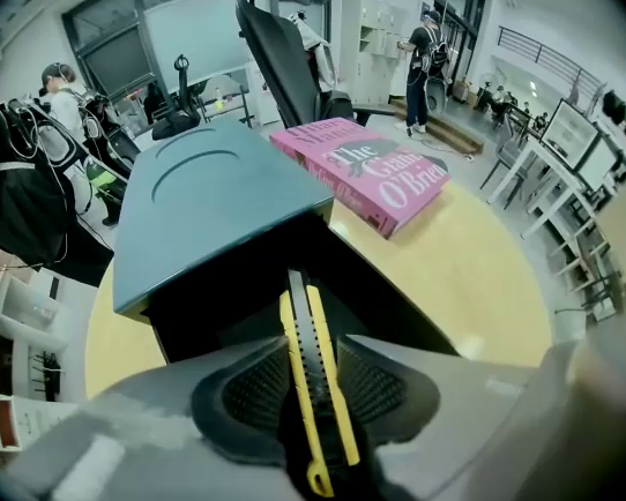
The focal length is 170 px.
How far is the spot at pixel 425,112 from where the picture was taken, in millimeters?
Maybe 1824 millimeters.

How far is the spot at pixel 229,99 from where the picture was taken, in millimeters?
Maybe 1516 millimeters.

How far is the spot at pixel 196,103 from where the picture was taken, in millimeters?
Maybe 1337 millimeters.

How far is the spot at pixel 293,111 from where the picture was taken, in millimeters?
Maybe 345 millimeters.

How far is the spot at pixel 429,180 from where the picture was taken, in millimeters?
Maybe 192 millimeters.

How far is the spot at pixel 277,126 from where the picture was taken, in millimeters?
Maybe 1978 millimeters.

